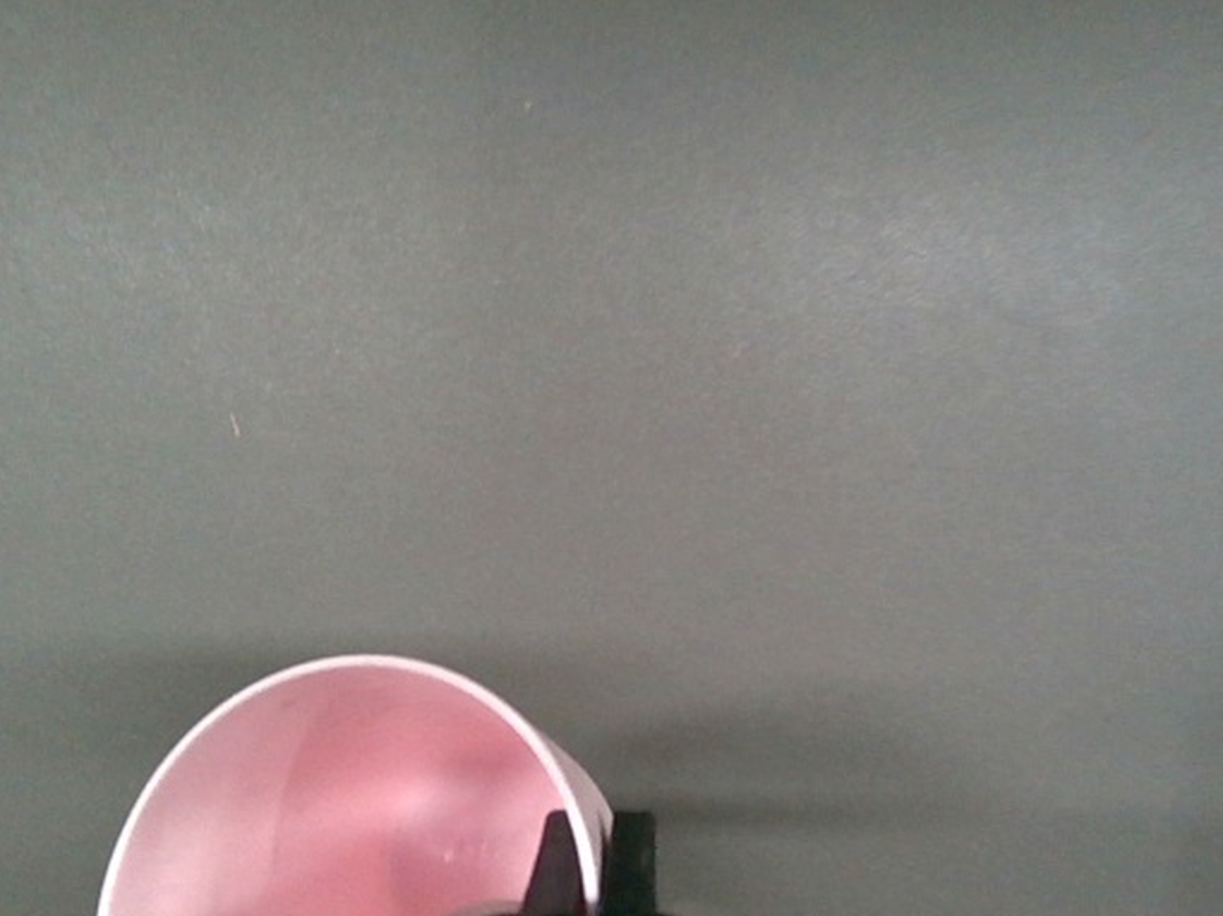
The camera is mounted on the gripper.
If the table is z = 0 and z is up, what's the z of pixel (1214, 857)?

Its height is 0.000 m.

